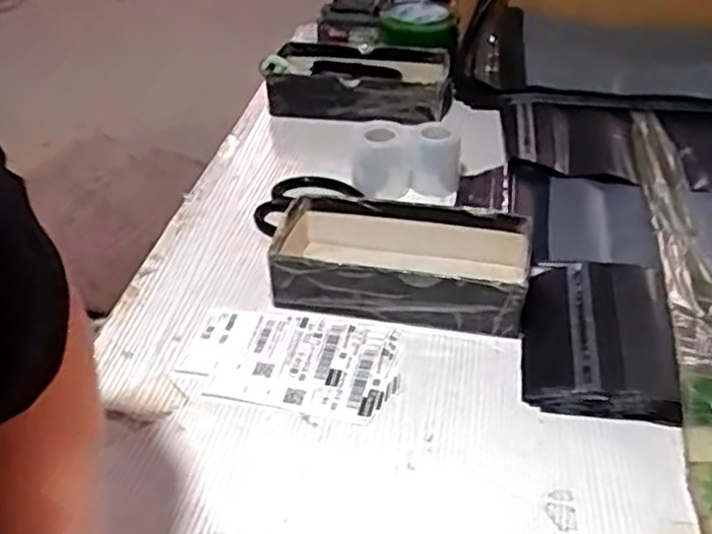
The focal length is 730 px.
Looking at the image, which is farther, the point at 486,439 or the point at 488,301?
the point at 488,301

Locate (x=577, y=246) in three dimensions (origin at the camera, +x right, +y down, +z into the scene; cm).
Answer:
(23.3, -2.2, 75.6)

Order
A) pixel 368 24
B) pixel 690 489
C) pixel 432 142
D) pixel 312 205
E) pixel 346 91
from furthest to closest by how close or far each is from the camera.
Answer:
1. pixel 368 24
2. pixel 346 91
3. pixel 432 142
4. pixel 312 205
5. pixel 690 489

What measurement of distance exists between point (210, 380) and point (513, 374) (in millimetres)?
234

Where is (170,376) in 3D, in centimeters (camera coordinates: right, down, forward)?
(-14.2, 8.4, 56.9)

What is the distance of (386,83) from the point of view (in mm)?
882

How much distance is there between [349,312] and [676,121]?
54.3 centimetres

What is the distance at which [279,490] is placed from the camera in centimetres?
48.5

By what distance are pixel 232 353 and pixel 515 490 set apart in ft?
0.80

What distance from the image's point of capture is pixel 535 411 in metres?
0.53

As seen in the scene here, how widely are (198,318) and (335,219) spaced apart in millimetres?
154

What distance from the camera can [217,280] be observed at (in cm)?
65.8

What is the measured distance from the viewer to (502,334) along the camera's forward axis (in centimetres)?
58.8

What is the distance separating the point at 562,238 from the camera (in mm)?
771

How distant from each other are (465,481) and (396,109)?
52.1cm

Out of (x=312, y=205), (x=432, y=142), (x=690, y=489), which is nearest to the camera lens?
(x=690, y=489)

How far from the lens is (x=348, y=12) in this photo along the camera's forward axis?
1098mm

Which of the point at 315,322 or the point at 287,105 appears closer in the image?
the point at 315,322

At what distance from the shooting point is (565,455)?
1.634ft

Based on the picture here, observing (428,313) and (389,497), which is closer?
(389,497)

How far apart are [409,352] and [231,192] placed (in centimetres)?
30.5

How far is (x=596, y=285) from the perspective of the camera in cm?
60.7

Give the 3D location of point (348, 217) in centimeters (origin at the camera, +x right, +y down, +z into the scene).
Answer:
(-0.6, -4.5, 67.5)
